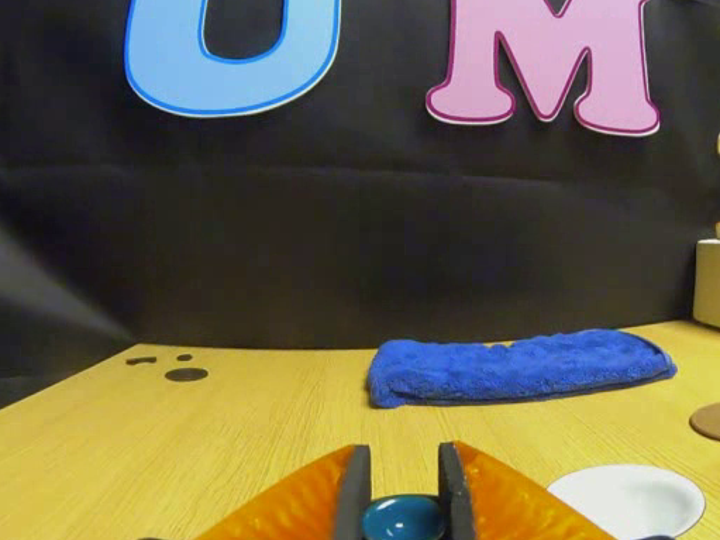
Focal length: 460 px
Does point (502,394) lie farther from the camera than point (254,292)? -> no
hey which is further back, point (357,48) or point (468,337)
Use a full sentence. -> Comparing how far point (357,48) and point (468,337) are from the camera, the farther is point (468,337).
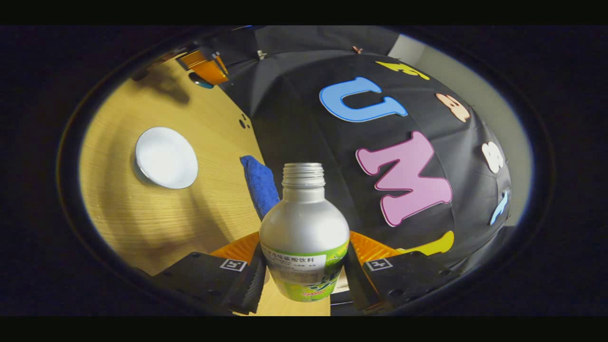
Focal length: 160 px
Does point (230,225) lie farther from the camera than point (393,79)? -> no
